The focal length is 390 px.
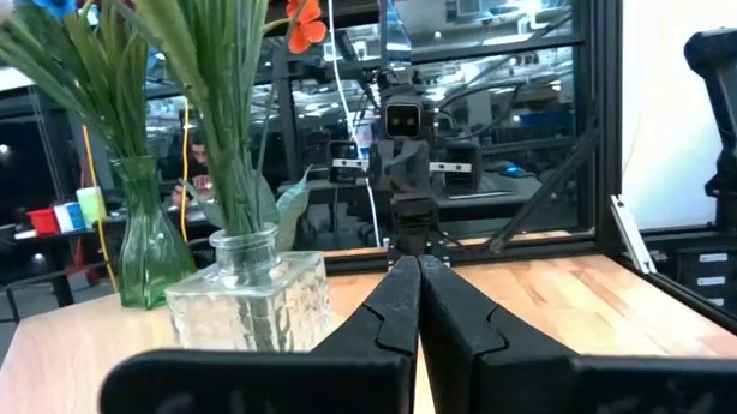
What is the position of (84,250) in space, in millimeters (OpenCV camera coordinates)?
(-1760, 268, 2389)

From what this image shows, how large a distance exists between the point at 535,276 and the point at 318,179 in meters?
0.730

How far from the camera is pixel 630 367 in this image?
34mm

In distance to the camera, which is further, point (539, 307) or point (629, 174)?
point (629, 174)

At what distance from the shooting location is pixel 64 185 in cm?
276.5

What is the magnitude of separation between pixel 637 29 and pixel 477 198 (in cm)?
49.7

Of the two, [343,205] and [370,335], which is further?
[343,205]

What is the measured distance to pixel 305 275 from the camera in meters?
0.176

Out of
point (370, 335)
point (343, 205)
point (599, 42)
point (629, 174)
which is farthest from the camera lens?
point (343, 205)

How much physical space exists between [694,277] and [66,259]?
318.8cm

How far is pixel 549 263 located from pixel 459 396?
2.412 feet

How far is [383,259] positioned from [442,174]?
0.357m

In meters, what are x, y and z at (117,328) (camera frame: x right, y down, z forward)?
(-0.424, 0.204, 0.648)

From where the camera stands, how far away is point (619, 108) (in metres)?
0.678

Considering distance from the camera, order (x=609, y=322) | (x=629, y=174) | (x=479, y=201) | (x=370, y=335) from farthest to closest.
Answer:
(x=479, y=201) → (x=629, y=174) → (x=609, y=322) → (x=370, y=335)

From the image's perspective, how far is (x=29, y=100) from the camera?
2.770 m

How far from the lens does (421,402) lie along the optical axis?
39.1 centimetres

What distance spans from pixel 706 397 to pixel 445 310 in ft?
0.144

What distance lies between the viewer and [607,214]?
2.338ft

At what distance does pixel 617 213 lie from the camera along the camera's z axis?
691 mm

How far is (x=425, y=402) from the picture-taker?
390 millimetres

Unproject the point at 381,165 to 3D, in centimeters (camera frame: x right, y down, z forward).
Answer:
(1.5, -5.0, 46.0)

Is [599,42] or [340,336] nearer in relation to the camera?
[340,336]
